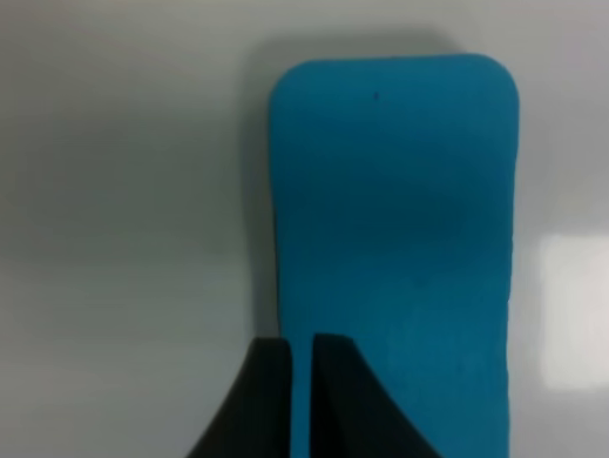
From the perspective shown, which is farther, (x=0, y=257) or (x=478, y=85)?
(x=0, y=257)

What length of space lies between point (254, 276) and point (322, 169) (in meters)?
0.035

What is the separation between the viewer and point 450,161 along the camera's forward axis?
0.146 meters

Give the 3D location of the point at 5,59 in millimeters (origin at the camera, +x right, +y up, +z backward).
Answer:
(-67, 38, -160)

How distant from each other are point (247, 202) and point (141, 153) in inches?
1.04

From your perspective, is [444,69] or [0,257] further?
[0,257]

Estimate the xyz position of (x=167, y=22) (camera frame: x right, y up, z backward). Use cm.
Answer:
(-3.0, 4.6, -15.8)

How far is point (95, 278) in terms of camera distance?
16.6 centimetres

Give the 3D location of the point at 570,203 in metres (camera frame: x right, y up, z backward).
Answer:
(0.059, 0.006, -0.163)

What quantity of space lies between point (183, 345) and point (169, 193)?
36 mm

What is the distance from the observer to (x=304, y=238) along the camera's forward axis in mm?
148

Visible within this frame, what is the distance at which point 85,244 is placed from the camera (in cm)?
16.5

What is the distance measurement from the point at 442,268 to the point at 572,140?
0.042m

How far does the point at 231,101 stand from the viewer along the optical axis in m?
0.160

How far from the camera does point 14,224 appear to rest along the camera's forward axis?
0.165 meters

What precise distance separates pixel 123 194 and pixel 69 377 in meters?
0.067

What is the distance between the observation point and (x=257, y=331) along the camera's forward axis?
0.552 feet

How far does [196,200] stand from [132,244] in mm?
18

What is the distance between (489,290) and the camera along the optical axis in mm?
151

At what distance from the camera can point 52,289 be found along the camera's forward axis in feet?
0.547
